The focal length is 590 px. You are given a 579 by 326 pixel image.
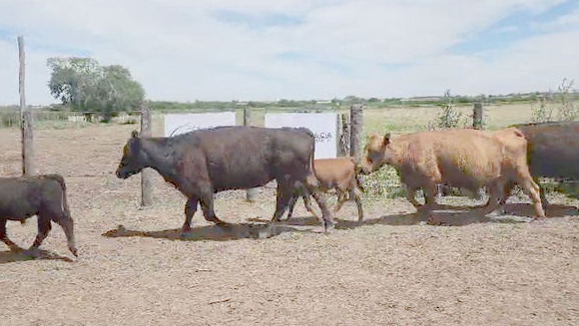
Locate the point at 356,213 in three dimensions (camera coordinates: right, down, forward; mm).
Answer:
(1215, 919, 10557)

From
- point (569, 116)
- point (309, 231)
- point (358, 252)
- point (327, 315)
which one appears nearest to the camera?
point (327, 315)

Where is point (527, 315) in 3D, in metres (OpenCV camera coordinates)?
(1.95, 1.25, 4.80)

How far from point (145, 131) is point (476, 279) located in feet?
24.9

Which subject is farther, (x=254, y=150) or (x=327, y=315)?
(x=254, y=150)

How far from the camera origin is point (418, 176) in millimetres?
9335

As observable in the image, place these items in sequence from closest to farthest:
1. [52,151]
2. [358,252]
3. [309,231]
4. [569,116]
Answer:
[358,252] → [309,231] → [569,116] → [52,151]

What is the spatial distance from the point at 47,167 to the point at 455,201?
498 inches

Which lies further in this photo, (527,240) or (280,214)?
(280,214)

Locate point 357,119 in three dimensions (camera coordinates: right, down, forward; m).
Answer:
(1.39, -0.89, 11.89)

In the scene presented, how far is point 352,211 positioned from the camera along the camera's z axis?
10.8m

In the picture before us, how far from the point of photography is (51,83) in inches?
2255

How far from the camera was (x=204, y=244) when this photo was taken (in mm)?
8118

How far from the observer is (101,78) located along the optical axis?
57.0 m

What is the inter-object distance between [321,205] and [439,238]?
192 centimetres

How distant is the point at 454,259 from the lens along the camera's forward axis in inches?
260

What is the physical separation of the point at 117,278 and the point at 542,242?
16.8 feet

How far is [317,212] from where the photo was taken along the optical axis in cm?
1056

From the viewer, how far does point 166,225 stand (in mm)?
9717

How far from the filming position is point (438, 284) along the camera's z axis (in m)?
5.71

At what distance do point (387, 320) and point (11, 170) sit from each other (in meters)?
15.0

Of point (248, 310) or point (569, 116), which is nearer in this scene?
point (248, 310)

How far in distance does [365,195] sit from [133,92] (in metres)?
50.1
